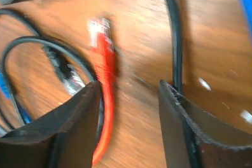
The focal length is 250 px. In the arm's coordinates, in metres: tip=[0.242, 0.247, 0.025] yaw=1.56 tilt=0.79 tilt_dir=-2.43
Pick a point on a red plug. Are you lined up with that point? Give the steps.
Red plug: at (102, 37)
Spot straight below the gripper: (141, 77)
Offset right in the image ≈ -0.024 m
Offset up in the image ≈ 0.024 m
Image right, in the arm's axes = (cos(yaw), sin(yaw)) = (cos(1.56), sin(1.56)) = (0.011, 1.000)
Image up, in the arm's axes = (-sin(yaw), cos(yaw)) = (-1.000, 0.011)
Move = offset right × image right + offset up × image up = -0.024 × (0.011, 1.000) + 0.024 × (-1.000, 0.011) = (-0.024, -0.024) m
Target = tip + move = (0.242, 0.247) + (-0.024, -0.024) = (0.218, 0.223) m
Length of the move = √((-0.024)² + (-0.024)²) = 0.034 m
Lined up (within 0.02 m)? 0.034 ≥ 0.02, so no
